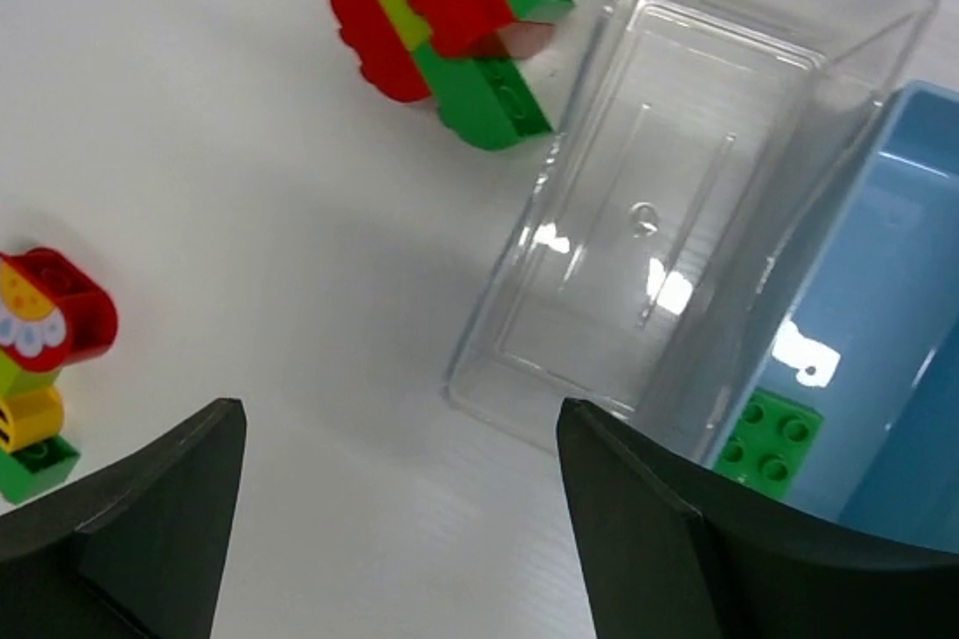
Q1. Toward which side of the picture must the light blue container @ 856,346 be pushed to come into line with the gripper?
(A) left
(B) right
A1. (A)

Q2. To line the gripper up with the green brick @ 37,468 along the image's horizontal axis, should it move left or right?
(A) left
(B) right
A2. (A)

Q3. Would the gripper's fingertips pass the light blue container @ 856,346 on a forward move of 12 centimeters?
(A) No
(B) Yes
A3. (B)

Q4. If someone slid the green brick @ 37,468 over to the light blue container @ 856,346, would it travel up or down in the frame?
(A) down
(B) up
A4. (B)

